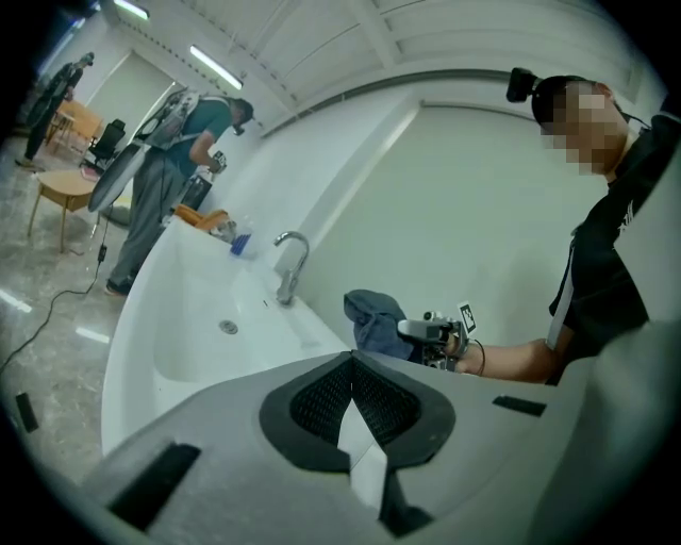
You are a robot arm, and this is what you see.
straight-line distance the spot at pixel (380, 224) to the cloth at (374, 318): 676 millimetres
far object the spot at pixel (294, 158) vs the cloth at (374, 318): the spot at pixel (294, 158)
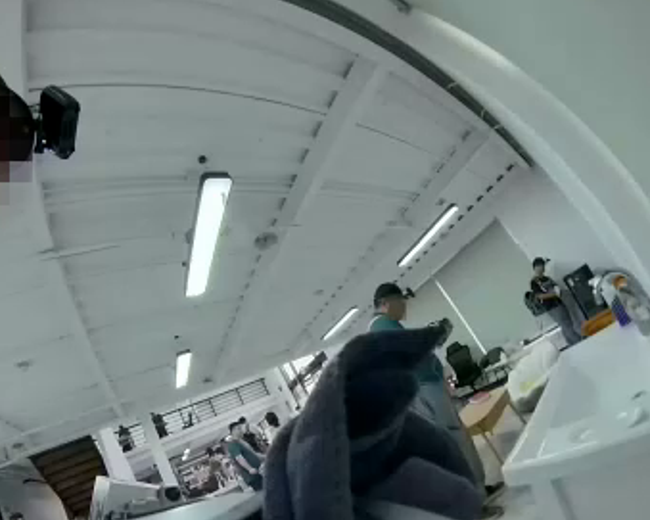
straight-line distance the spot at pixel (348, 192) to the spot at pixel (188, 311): 2248 millimetres
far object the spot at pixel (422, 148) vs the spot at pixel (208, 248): the spot at pixel (422, 148)
